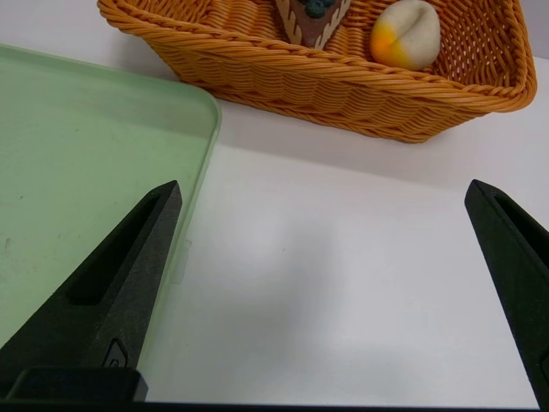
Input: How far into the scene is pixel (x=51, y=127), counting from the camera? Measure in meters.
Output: 0.287 metres
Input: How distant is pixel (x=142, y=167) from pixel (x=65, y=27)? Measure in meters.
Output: 0.175 metres
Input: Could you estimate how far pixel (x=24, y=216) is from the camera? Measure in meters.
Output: 0.251 metres
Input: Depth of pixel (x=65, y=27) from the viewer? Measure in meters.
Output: 0.342 metres
